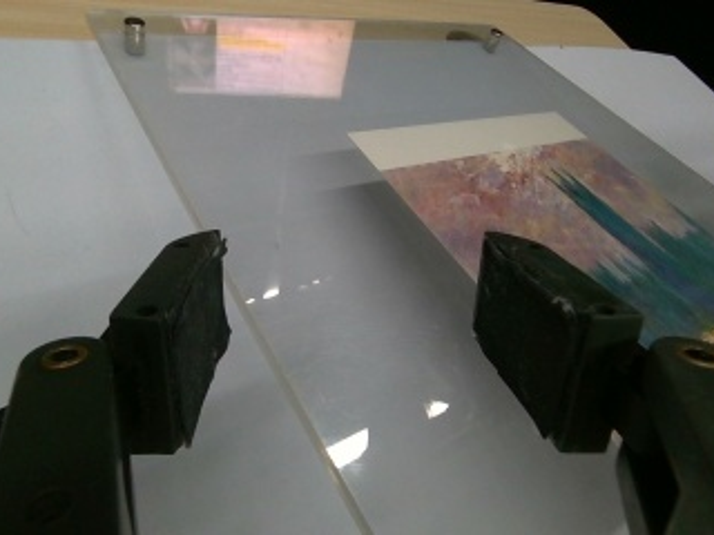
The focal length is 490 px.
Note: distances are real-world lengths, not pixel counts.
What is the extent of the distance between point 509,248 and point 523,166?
4.69 inches

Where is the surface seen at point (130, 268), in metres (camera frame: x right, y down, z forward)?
(-0.069, 0.000, 0.142)

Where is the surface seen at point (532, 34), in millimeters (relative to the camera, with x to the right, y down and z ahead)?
(143, -192, 409)

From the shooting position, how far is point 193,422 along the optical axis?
79 mm

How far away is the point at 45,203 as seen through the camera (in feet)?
0.462

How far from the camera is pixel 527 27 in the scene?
41.5cm

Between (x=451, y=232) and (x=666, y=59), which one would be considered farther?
(x=666, y=59)

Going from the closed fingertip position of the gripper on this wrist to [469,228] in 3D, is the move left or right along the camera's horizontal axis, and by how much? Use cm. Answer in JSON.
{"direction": "right", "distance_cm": 3.6}

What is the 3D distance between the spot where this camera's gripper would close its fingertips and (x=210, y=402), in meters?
0.059

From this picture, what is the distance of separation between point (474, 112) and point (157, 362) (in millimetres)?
244

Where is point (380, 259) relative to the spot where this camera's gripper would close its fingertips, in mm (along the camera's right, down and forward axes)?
(8, -5, 74)

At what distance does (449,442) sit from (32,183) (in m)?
0.155

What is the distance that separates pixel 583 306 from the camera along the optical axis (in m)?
0.077

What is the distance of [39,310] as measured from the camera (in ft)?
0.409

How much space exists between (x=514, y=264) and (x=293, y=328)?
0.083 metres

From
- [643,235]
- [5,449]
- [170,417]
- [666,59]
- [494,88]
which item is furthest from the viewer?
[666,59]

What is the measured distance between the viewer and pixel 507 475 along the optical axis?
0.160m

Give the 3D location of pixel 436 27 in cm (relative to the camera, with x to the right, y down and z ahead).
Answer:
(5.0, -15.4, 31.5)

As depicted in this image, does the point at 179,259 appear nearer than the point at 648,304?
Yes

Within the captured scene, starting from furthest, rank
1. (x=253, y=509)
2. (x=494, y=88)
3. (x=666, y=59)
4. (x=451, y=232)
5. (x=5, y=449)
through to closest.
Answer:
1. (x=666, y=59)
2. (x=494, y=88)
3. (x=451, y=232)
4. (x=253, y=509)
5. (x=5, y=449)

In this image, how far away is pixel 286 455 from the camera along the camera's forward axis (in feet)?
0.439

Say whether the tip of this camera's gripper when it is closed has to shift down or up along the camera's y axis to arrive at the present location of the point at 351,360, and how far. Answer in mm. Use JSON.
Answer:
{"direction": "down", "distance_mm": 28}

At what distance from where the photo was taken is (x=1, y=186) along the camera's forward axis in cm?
13.8

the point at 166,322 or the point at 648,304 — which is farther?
the point at 648,304

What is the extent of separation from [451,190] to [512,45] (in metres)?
0.216

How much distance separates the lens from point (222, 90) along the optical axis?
19.9 cm

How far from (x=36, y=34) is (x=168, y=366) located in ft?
0.662
